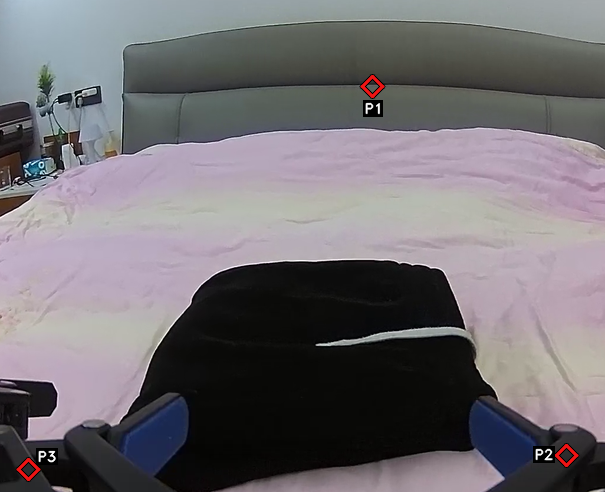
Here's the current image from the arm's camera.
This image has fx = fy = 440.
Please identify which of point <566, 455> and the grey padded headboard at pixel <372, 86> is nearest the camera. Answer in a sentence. Point <566, 455> is the nearer one.
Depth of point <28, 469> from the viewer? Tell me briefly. Maybe 6 cm.
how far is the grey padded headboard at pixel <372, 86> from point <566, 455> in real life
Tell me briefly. Looks like 140 cm.
